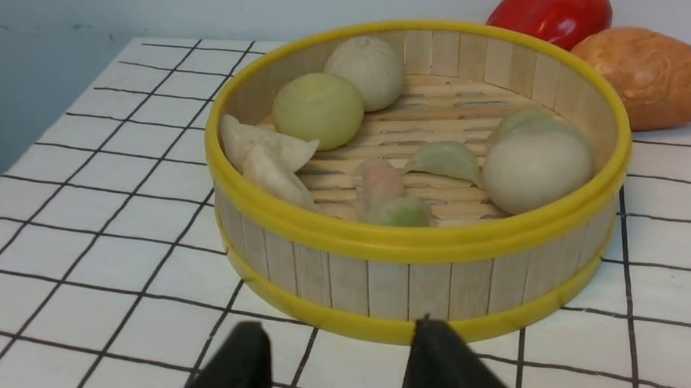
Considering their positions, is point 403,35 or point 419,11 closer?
point 403,35

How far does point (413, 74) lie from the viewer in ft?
1.543

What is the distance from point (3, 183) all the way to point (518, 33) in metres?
0.332

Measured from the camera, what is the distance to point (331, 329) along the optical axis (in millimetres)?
331

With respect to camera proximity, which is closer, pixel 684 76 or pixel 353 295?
pixel 353 295

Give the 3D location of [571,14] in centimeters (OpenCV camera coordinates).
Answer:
(14.3, -11.4, 45.4)

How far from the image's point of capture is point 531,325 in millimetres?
332

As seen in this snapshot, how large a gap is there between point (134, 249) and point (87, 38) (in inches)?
12.47

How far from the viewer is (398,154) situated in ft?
1.338

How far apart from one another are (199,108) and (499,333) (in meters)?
0.280

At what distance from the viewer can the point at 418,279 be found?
29.9 centimetres

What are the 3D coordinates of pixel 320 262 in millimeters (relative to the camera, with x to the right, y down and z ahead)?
(-11, 30, 306)

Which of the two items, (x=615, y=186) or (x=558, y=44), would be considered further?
(x=558, y=44)

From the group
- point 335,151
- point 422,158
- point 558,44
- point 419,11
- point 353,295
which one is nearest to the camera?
point 353,295

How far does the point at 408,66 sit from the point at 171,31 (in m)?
0.246

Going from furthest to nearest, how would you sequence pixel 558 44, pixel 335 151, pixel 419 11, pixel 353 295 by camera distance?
pixel 419 11 → pixel 558 44 → pixel 335 151 → pixel 353 295

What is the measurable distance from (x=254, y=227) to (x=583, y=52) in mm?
241

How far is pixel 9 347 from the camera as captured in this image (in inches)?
13.11

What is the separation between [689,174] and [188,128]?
1.038ft

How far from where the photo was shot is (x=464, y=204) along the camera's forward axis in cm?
36.9

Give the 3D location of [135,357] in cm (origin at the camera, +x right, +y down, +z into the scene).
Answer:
(-9.7, 7.6, 32.5)

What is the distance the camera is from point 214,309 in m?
0.347

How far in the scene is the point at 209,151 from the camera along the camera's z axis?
0.354m
